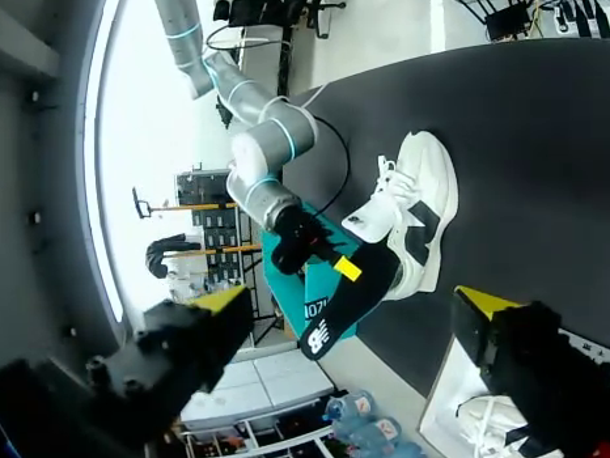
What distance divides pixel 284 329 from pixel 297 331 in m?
2.90

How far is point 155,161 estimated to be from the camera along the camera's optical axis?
9.483 feet

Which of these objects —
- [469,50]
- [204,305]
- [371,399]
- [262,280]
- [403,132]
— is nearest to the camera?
[204,305]

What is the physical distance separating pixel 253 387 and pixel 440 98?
333.1 centimetres

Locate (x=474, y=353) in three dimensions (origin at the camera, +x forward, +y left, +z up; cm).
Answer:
(7.7, -5.7, -4.7)

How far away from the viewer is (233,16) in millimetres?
1945

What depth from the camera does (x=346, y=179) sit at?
70.1cm

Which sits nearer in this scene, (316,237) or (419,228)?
(419,228)

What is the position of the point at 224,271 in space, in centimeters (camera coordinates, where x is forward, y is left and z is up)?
(319.1, 97.0, -52.0)

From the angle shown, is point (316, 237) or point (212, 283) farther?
point (212, 283)

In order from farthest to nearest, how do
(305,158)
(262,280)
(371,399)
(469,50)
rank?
1. (262,280)
2. (371,399)
3. (305,158)
4. (469,50)

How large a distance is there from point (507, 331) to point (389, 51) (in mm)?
1870

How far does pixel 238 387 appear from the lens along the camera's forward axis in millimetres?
2791

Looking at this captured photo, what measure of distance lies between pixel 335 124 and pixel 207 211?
2.54 m

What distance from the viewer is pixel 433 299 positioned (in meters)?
0.46

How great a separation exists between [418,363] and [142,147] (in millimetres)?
3383

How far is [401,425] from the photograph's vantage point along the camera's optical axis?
183.4cm

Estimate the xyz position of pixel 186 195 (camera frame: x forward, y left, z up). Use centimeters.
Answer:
(287.3, 133.5, 33.4)

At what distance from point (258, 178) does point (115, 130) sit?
3171 mm

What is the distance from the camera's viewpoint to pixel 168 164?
2954 mm

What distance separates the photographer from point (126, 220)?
9.770ft

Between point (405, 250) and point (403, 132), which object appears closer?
point (405, 250)

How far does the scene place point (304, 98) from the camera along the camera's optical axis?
3.007ft
